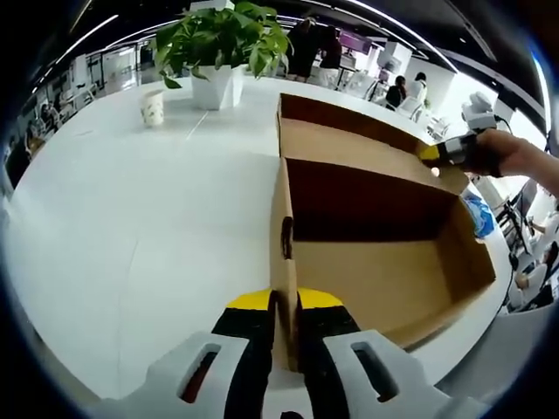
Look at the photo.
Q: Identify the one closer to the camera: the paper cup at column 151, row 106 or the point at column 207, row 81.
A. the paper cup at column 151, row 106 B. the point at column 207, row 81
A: A
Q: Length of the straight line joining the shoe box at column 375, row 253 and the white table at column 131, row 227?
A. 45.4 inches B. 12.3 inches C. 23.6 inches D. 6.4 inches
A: B
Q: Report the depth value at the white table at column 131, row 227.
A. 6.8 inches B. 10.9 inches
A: A
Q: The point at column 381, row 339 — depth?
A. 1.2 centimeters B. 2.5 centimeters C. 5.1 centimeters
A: C
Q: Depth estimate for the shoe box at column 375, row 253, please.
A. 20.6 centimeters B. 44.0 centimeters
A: A
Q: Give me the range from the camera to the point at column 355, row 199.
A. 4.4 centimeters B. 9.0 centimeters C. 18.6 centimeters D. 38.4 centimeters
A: C
